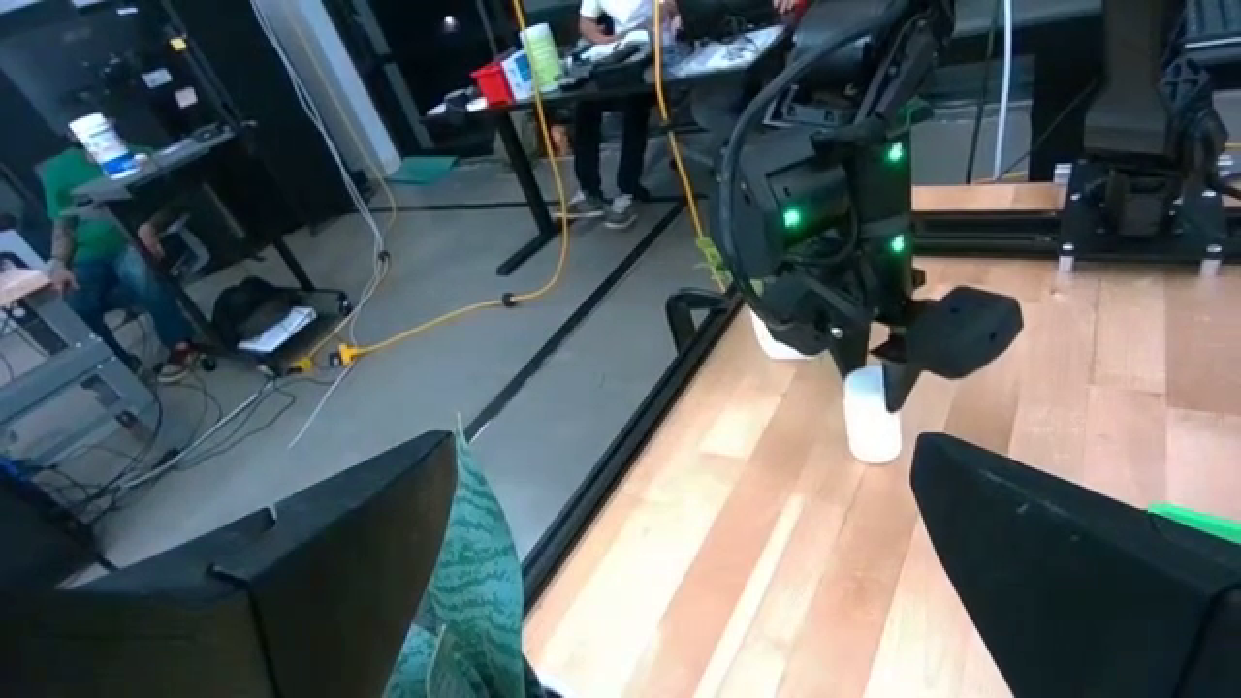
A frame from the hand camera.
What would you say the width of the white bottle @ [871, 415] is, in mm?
That'd be about 41 mm.
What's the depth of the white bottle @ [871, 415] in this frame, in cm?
Depth: 49.7 cm.
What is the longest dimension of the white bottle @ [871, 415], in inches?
About 3.2 in.
